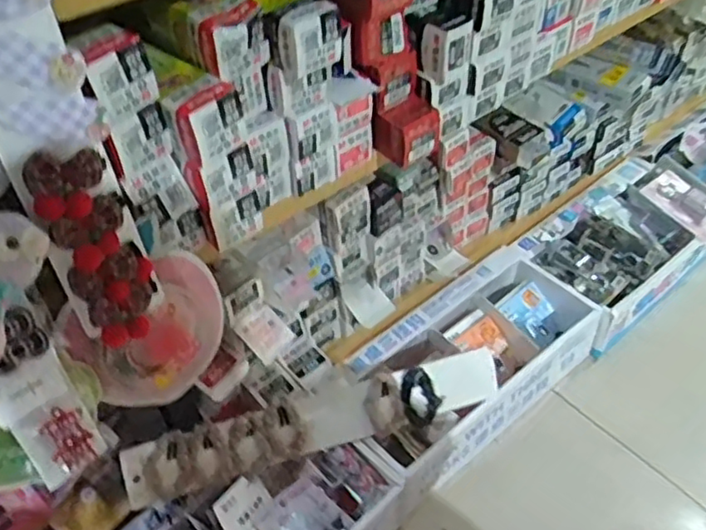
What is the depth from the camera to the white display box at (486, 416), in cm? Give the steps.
Edges: (447, 435), (601, 309)
Actual span parallel to the image plane ≈ 26.8 cm
Apparent span = √((601 − 447)² + (435 − 309)²) = 199 px
Focal length ≈ 660 px
Distance from the camera = focal length × actual span / apparent span = 660 × 26.8 / 199 = 88.9 cm
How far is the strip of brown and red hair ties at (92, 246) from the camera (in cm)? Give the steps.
Edges: (38, 151), (127, 343)
Actual span parallel to the image plane ≈ 14.3 cm
Apparent span = √((127 − 38)² + (343 − 151)²) = 212 px
Distance from the camera = focal length × actual span / apparent span = 660 × 14.3 / 212 = 44.5 cm
